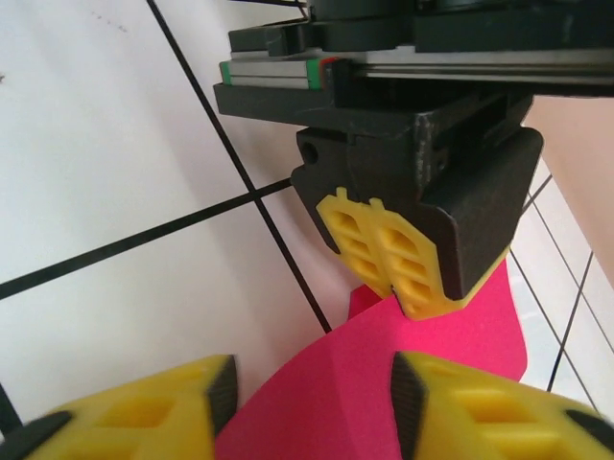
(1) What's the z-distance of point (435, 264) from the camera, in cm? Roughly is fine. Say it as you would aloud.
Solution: Ten centimetres.
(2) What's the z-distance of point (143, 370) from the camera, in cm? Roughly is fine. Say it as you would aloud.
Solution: Eleven centimetres.
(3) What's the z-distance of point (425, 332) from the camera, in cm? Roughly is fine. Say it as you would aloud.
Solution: Sixteen centimetres.
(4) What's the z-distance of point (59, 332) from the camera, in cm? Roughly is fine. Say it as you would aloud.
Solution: Ten centimetres.
